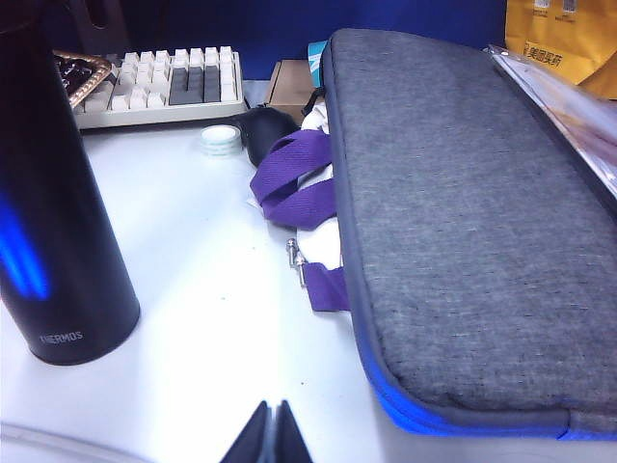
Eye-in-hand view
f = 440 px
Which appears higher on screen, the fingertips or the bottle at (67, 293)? The bottle at (67, 293)
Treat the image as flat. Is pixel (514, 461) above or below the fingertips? Below
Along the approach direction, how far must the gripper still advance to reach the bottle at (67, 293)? Roughly 11.9 cm
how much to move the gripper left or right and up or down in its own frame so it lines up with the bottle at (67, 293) 12.6 cm to the left, then 7.1 cm down
